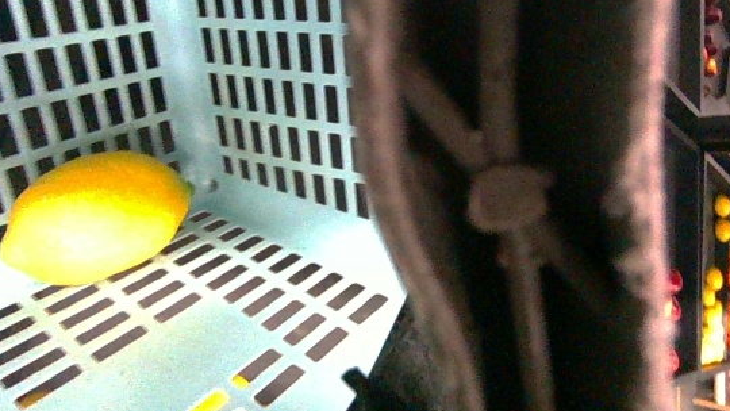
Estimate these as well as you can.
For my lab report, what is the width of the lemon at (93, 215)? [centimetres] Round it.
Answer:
Roughly 6 centimetres
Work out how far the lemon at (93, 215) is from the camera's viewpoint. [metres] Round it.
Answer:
Roughly 0.25 metres
